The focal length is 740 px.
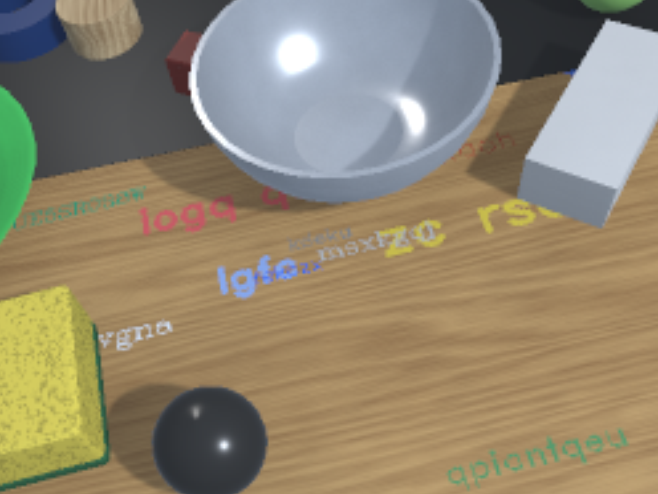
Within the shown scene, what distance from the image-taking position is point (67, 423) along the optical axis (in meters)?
0.261

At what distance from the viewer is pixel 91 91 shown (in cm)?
41.6

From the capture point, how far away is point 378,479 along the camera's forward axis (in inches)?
10.82

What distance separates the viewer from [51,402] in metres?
0.267

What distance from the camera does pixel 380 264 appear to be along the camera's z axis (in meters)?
0.333

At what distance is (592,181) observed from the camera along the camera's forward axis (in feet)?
1.037

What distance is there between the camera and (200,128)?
0.392 m
